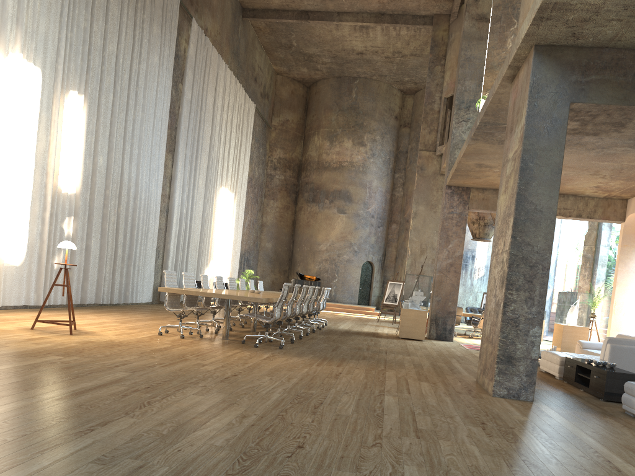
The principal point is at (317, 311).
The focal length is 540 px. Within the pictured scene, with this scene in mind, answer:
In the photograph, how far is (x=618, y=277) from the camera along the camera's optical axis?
13.1 m

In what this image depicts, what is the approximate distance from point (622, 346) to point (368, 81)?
73.8 feet

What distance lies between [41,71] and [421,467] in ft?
33.7

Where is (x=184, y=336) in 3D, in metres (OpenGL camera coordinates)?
(-2.05, -0.39, -8.41)

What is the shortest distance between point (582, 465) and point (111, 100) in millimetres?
12324

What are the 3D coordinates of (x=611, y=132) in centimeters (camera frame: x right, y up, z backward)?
(360, 219, -668)

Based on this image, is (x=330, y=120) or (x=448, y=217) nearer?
(x=448, y=217)

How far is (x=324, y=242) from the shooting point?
90.2ft

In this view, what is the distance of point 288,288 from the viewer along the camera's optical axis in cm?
867

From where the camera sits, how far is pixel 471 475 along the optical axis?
3.20 metres

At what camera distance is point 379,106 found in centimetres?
2730

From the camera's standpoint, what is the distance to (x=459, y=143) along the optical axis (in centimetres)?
1345

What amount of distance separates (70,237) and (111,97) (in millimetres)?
3500

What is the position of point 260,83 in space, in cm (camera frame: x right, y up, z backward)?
(-260, 1048, -2500)

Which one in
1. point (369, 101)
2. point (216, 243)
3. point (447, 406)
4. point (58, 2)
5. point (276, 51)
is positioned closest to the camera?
point (447, 406)

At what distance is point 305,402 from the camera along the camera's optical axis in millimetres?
4715

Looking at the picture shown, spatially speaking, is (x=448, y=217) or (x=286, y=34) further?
(x=286, y=34)

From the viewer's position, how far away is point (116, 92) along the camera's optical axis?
12.5m

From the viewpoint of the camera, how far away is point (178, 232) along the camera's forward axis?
1709cm

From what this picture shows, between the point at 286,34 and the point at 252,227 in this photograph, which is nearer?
the point at 286,34

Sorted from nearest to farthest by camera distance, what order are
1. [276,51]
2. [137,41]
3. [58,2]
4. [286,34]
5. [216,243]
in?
[58,2] < [137,41] < [216,243] < [286,34] < [276,51]

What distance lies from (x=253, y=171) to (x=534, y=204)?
2098cm

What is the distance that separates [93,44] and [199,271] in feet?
28.9
